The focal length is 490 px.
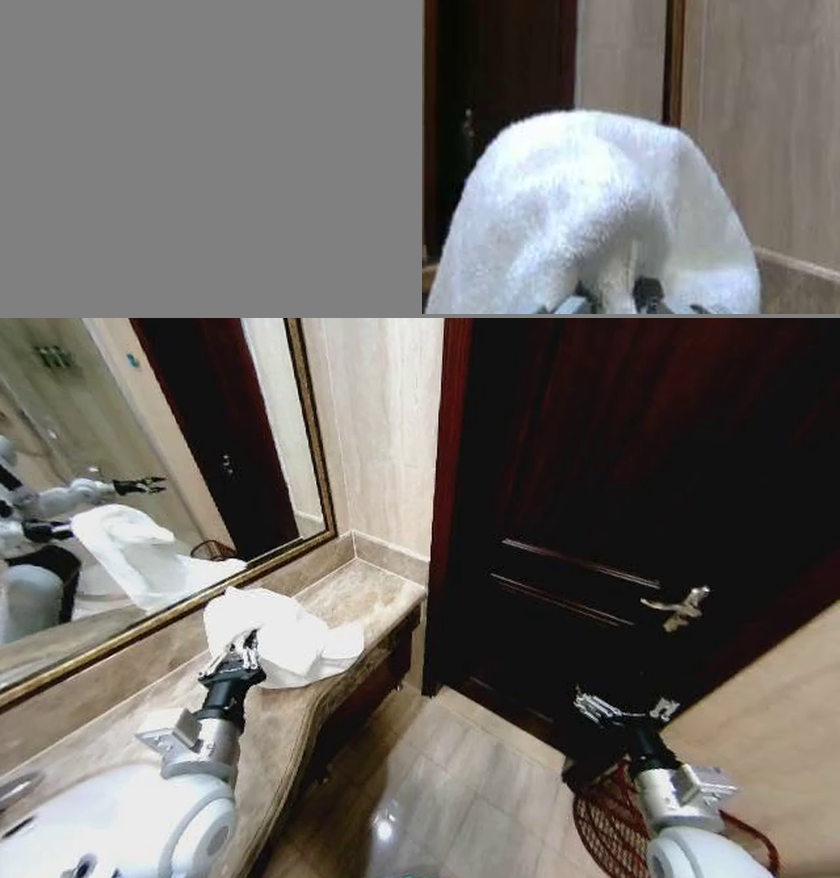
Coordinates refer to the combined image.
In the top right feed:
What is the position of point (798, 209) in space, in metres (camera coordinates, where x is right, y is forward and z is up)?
(0.277, 0.846, -0.064)

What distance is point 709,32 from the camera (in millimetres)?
947

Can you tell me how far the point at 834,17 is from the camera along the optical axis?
80.5 centimetres

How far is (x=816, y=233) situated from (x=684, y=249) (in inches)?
26.03

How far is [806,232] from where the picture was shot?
84.0 centimetres

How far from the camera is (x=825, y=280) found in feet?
2.662

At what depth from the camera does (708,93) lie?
95.1cm

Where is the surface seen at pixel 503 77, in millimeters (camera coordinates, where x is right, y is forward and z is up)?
(-391, 1464, 184)

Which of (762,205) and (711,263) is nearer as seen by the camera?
(711,263)

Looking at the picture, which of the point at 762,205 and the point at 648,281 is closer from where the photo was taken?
the point at 648,281

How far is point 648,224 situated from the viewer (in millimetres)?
201

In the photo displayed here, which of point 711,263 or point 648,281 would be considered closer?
point 648,281

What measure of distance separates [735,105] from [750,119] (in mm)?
36

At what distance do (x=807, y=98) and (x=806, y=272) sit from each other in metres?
0.215

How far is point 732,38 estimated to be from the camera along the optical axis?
0.918m

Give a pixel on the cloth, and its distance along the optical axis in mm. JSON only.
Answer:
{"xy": [584, 217], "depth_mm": 187}

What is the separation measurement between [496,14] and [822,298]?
1108 millimetres

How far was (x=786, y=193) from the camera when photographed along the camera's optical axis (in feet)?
2.819
